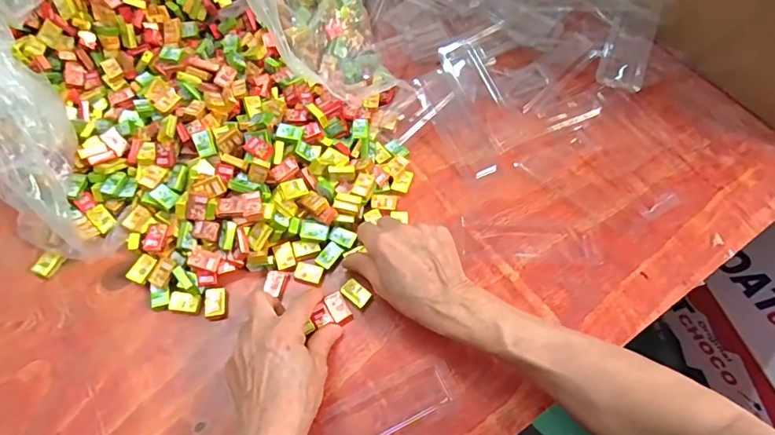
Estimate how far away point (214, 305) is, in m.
0.406
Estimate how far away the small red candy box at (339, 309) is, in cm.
41.2
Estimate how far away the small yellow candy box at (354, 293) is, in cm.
41.9
